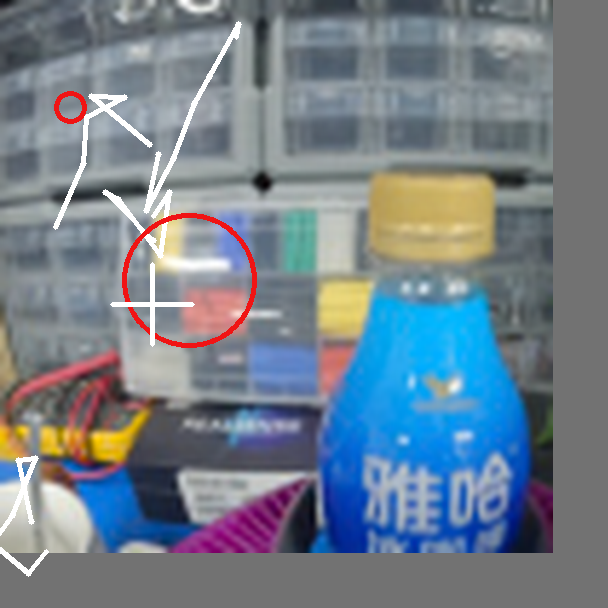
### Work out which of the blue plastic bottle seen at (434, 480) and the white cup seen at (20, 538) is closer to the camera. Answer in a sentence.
The blue plastic bottle is nearer the lens.

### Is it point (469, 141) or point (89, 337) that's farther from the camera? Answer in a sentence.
The farther one is point (89, 337).

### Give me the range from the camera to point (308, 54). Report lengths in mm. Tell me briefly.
Depth: 330 mm.

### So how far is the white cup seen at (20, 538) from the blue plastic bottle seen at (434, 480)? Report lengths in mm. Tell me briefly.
About 211 mm apart.

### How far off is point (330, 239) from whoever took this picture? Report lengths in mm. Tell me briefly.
Roughly 320 mm from the viewpoint.

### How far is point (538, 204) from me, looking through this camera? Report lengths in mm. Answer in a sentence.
It's about 325 mm away.

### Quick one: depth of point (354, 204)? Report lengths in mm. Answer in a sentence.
Point (354, 204) sits about 317 mm away.

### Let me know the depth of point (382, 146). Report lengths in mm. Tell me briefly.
340 mm, roughly.

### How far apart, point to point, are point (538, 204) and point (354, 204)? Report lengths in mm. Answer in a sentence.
I get 138 mm.

